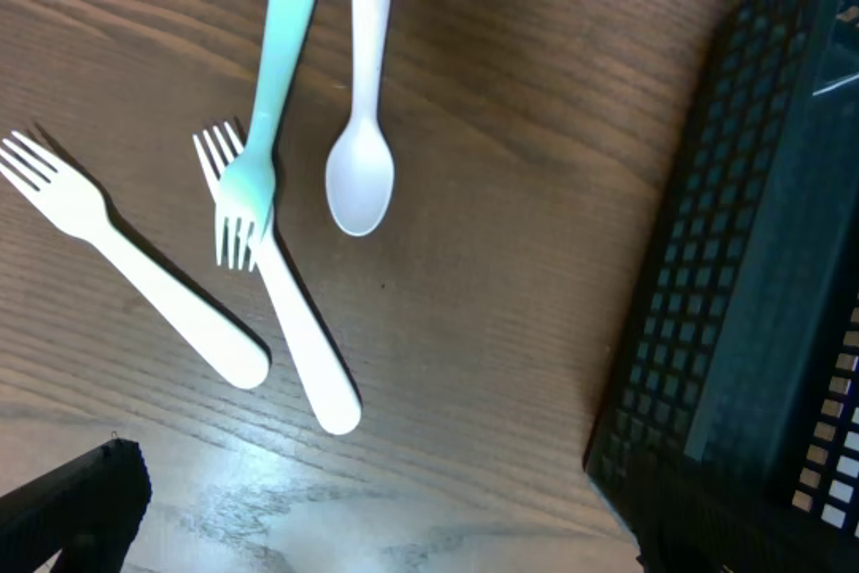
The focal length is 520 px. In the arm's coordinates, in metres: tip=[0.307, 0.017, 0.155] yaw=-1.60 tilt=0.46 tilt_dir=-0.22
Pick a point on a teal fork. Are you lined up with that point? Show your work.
Teal fork: pixel (244, 215)
Where the gripper would land: (347, 353)
Offset right in the picture ≈ -0.050 m
Offset up in the picture ≈ 0.067 m
Picture right, in the arm's axes = (cos(yaw), sin(yaw)) = (cos(-1.60), sin(-1.60)) = (-0.029, -1.000)
Picture up, in the arm's axes = (-sin(yaw), cos(yaw)) = (1.000, -0.029)
Move = offset right × picture right + offset up × picture up = -0.050 × (-0.029, -1.000) + 0.067 × (1.000, -0.029) = (0.068, 0.048) m
Target = tip + move = (0.307, 0.017) + (0.068, 0.048) = (0.375, 0.065) m
Length of the move = √(0.068² + 0.048²) = 0.083 m
Lined up (within 0.02 m)? 0.083 ≥ 0.02, so no
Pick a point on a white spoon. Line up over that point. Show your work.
White spoon: pixel (361, 164)
Where the gripper would land: (347, 353)
Offset right in the picture ≈ 0.005 m
Offset up in the picture ≈ 0.093 m
Picture right, in the arm's axes = (cos(yaw), sin(yaw)) = (cos(-1.60), sin(-1.60)) = (-0.029, -1.000)
Picture up, in the arm's axes = (-sin(yaw), cos(yaw)) = (1.000, -0.029)
Move = offset right × picture right + offset up × picture up = 0.005 × (-0.029, -1.000) + 0.093 × (1.000, -0.029) = (0.093, -0.008) m
Target = tip + move = (0.307, 0.017) + (0.093, -0.008) = (0.400, 0.009) m
Length of the move = √(0.093² + (-0.008)²) = 0.093 m
Lined up already (within 0.02 m)? 0.093 ≥ 0.02, so no
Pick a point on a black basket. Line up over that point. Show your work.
Black basket: pixel (735, 459)
Where the gripper would land: (347, 353)
Offset right in the picture ≈ 0.210 m
Offset up in the picture ≈ -0.057 m
Picture right, in the arm's axes = (cos(yaw), sin(yaw)) = (cos(-1.60), sin(-1.60)) = (-0.029, -1.000)
Picture up, in the arm's axes = (-sin(yaw), cos(yaw)) = (1.000, -0.029)
Move = offset right × picture right + offset up × picture up = 0.210 × (-0.029, -1.000) + (-0.057) × (1.000, -0.029) = (-0.063, -0.208) m
Target = tip + move = (0.307, 0.017) + (-0.063, -0.208) = (0.244, -0.191) m
Length of the move = √((-0.063)² + (-0.208)²) = 0.217 m
Lined up already (within 0.02 m)? 0.217 ≥ 0.02, so no
